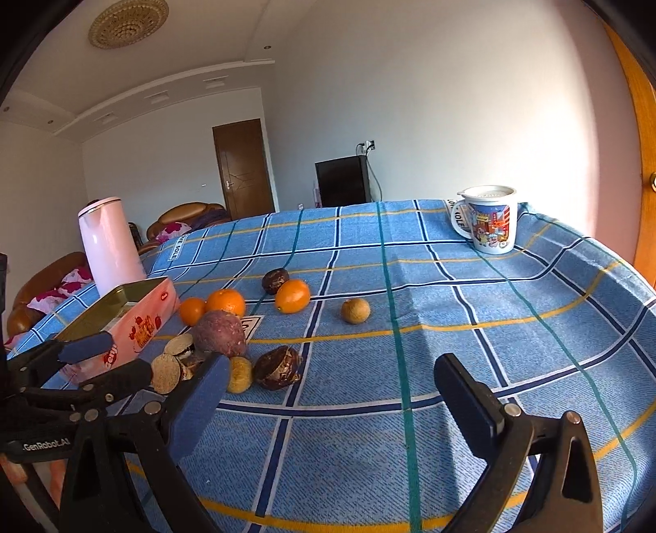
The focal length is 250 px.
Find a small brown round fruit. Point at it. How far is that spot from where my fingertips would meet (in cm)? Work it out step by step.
Where the fingertips would meet: pixel (333, 351), depth ≈ 12.9 cm
Small brown round fruit: pixel (356, 310), depth ≈ 22.9 cm
Ahead = object depth − fingertip depth = 22.9 − 12.9 = 10.0 cm
Right of the fingertips ≈ 2.2 cm
Down from the fingertips ≈ -1.1 cm
Straight-line distance = √(ahead² + right² + down²) = √(10.0² + 2.2² + (-1.1)²) = 10.3 cm
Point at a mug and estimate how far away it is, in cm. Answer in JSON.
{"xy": [490, 206], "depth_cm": 29.9}
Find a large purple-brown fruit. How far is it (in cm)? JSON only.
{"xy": [217, 332], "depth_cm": 18.1}
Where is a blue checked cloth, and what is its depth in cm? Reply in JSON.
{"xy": [361, 447], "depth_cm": 12.0}
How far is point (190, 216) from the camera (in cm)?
330.0
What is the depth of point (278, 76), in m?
2.61
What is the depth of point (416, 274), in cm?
30.5
